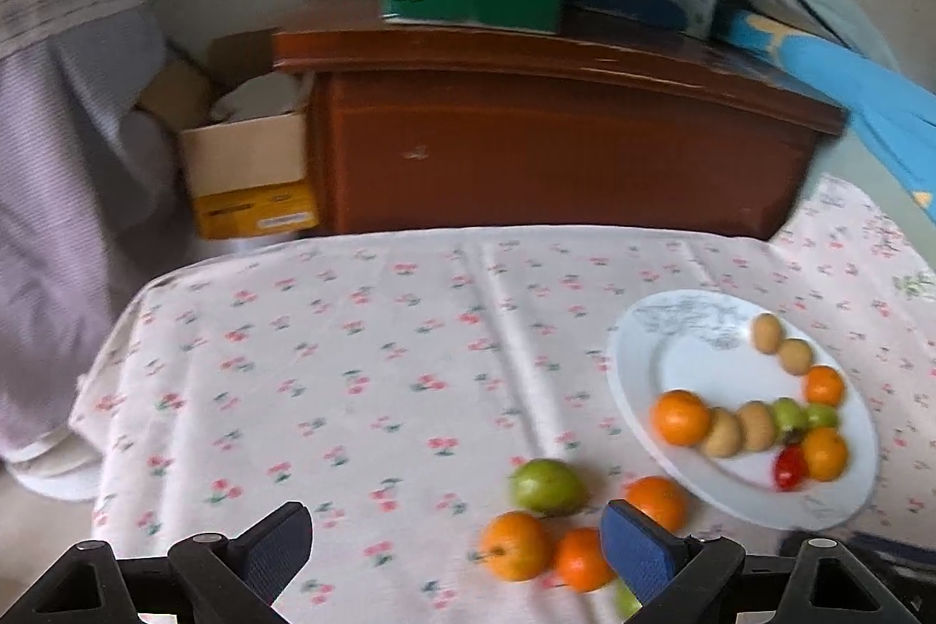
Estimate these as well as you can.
In the robot's view, is the green fruit at column 547, row 487 narrower than 0.05 meters? Format: JSON
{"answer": true}
For the green fruit at column 547, row 487 to reach the location of the small orange at column 658, row 497, what distances along the camera's left/right, up/down and forward/back are needed? Answer in metres. Positive means right and up and forward. Format: JSON
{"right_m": 0.054, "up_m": -0.006, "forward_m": -0.004}
